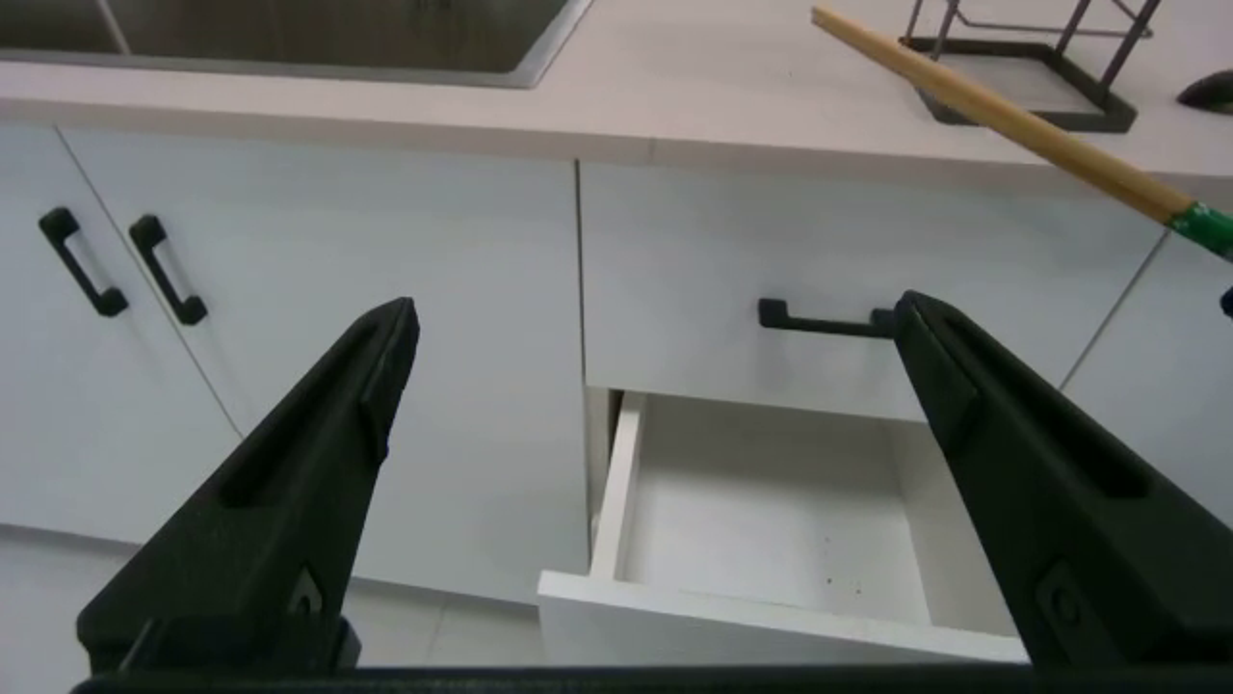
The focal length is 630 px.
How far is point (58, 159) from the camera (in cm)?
46.8
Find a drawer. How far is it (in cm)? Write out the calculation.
Position in the image: (704, 241)
Opposite edges: (584, 283), (1109, 311)
Apparent size = sqrt((1109 - 584)^2 + (311 - 283)^2) = 526 px
Real size ≈ 37.1 cm
Distance = focal length * real size / apparent size = 630 * 37.1 / 526 = 44.4 cm
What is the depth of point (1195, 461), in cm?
52.1
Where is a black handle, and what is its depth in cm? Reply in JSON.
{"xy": [147, 234], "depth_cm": 48.9}
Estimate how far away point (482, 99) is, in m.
0.423
